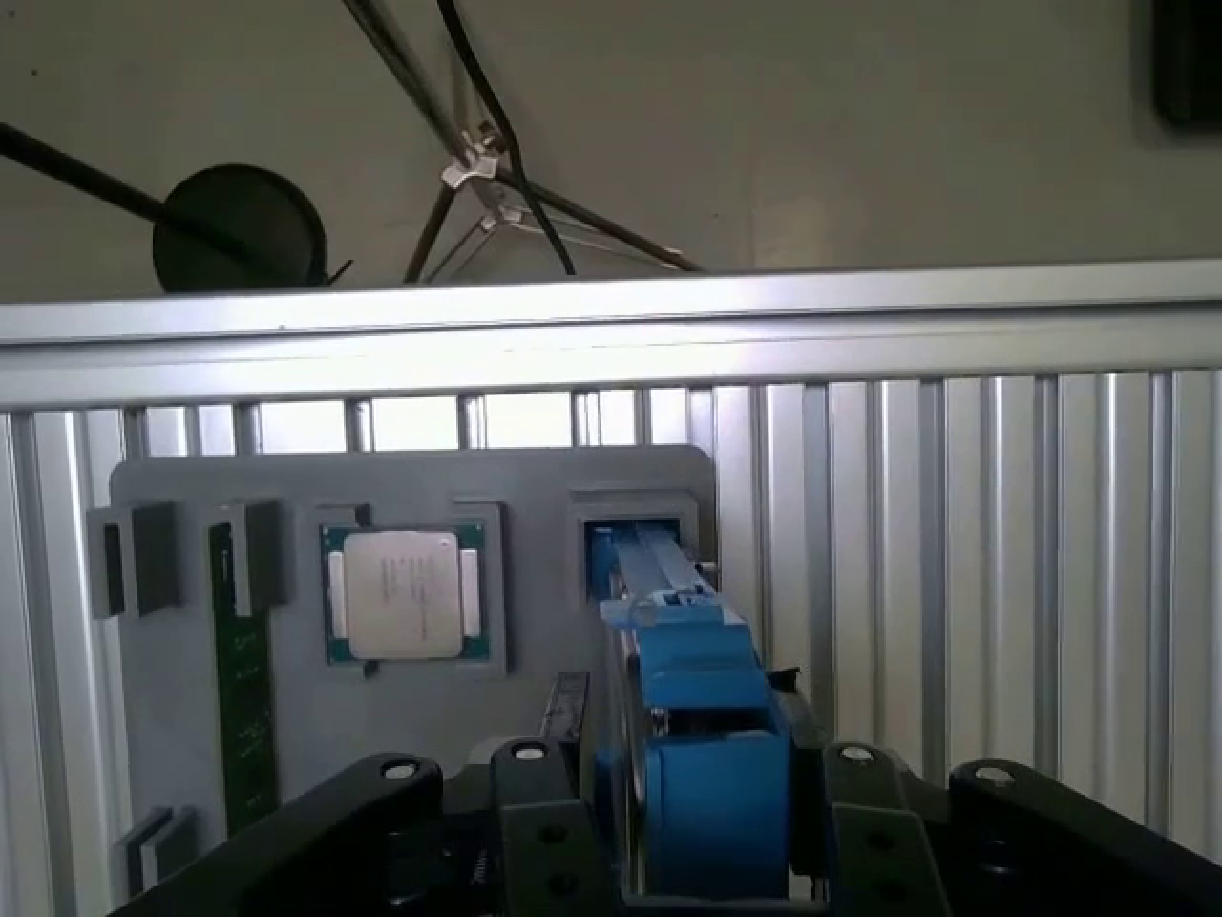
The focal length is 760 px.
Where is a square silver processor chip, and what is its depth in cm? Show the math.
Pixel: (401, 574)
Edges: (400, 531), (404, 657)
Apparent span = √((404 − 400)² + (657 − 531)²) = 126 px
Actual span ≈ 4.3 cm
Distance from the camera = focal length × actual span / apparent span = 760 × 4.3 / 126 = 25.9 cm
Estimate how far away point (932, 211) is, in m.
1.048
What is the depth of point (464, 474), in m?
0.264
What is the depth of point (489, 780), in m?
0.110
